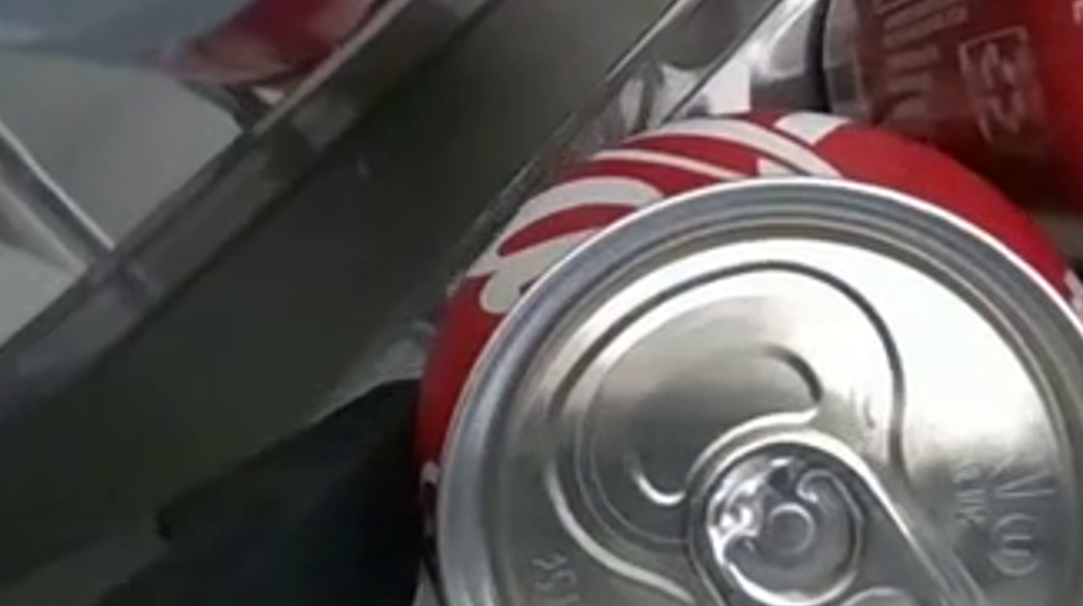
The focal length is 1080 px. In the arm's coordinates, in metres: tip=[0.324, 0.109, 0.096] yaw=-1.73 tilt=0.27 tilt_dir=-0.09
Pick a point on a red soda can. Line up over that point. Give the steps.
Red soda can: pixel (781, 507)
Spot straight below the gripper: (771, 415)
Gap right in the image ≈ -0.002 m
Gap up in the image ≈ 0.001 m
Image right, in the arm's axes = (cos(yaw), sin(yaw)) = (cos(-1.73), sin(-1.73)) = (-0.159, -0.987)
Image up, in the arm's axes = (-sin(yaw), cos(yaw)) = (0.987, -0.159)
Move = gap right × image right + gap up × image up = -0.002 × (-0.159, -0.987) + 0.001 × (0.987, -0.159) = (0.001, 0.002) m
Goal = tip + move = (0.324, 0.109) + (0.001, 0.002) = (0.325, 0.111) m
Length of the move = √(0.001² + 0.002²) = 0.002 m
Already lined up (within 0.02 m)? 0.002 < 0.02, so yes
